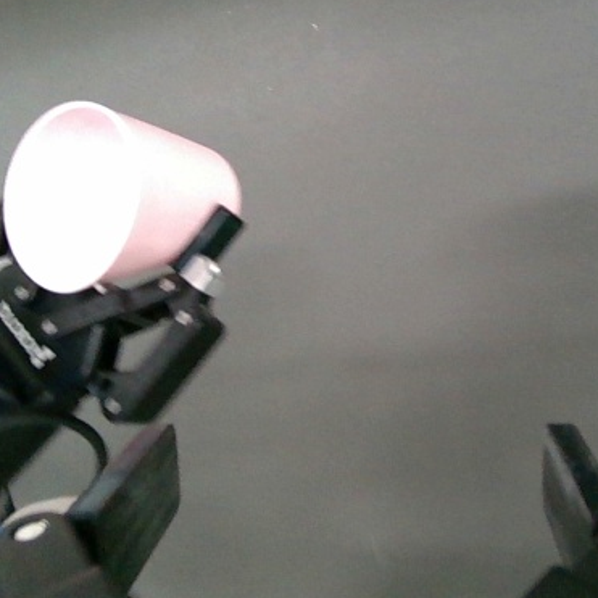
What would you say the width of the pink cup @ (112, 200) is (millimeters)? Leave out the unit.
88
